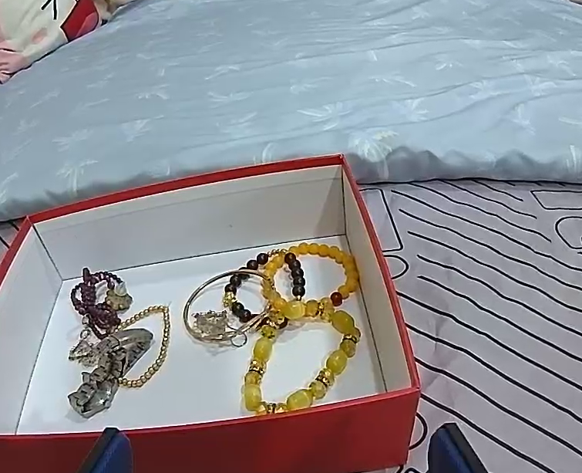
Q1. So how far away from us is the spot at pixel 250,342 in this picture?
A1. Estimated at 277mm.

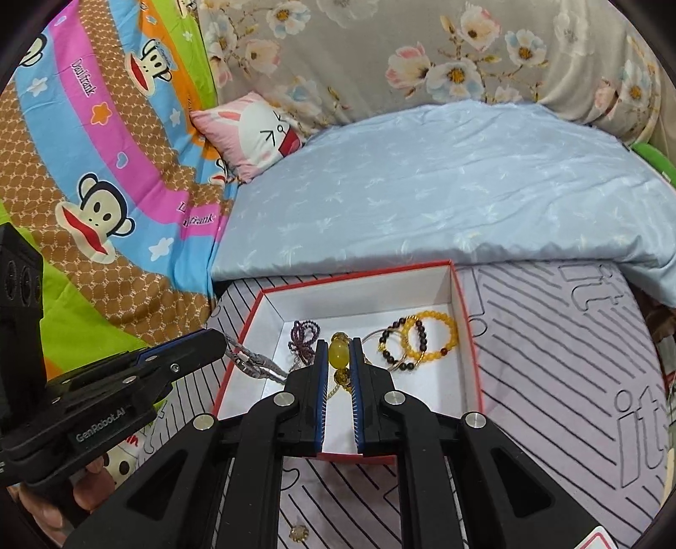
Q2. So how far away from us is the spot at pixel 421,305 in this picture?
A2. Estimated at 298mm.

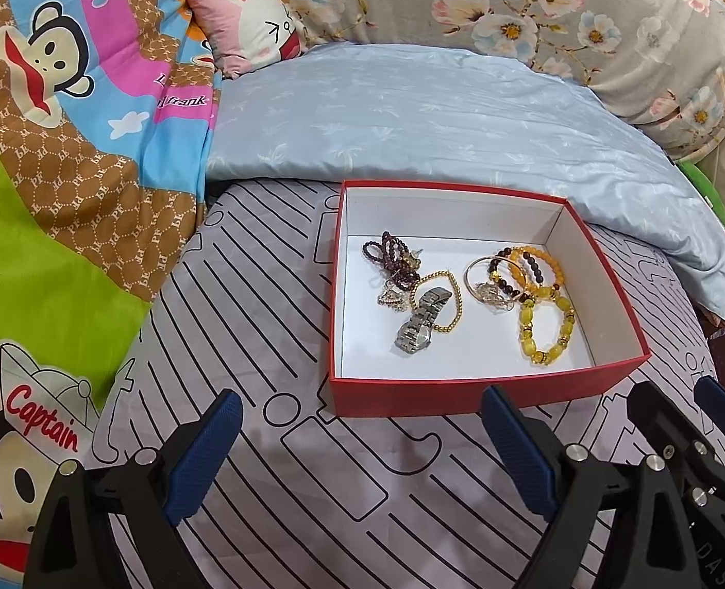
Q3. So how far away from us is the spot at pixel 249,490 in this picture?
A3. Estimated at 167mm.

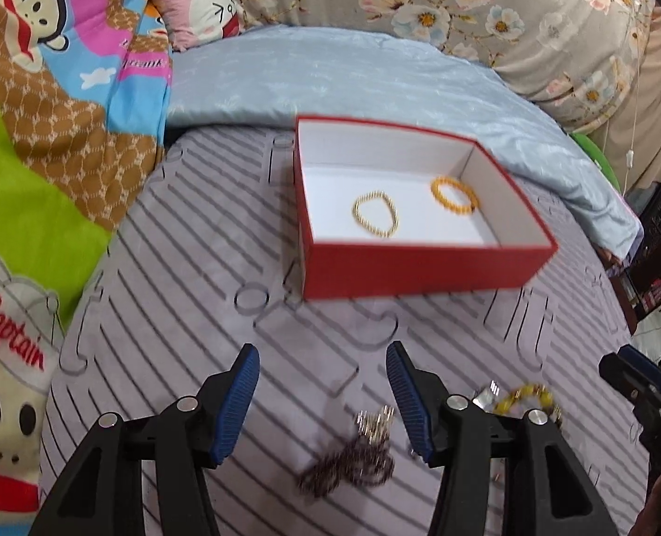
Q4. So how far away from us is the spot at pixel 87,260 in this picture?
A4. Estimated at 213mm.

